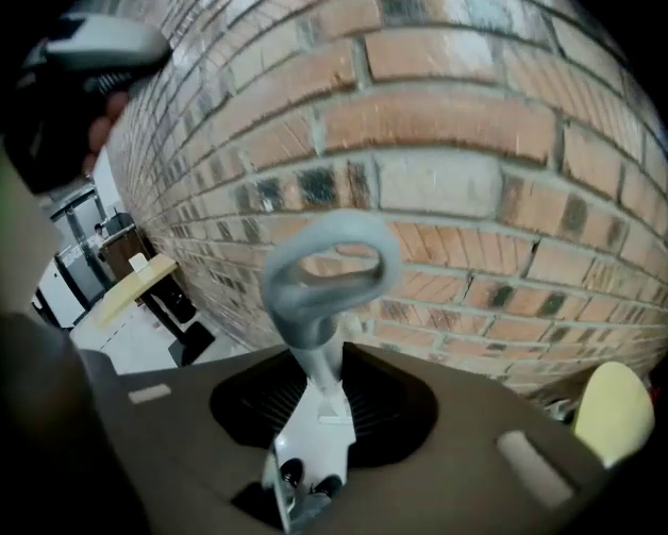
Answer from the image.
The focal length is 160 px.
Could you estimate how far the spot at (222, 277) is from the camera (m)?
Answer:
0.466 metres.
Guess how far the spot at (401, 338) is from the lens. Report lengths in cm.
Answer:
27.4 centimetres.
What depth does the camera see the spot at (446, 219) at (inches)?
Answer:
5.5 inches.
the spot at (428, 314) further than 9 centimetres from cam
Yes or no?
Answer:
Yes.
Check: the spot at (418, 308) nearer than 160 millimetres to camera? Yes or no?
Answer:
No.
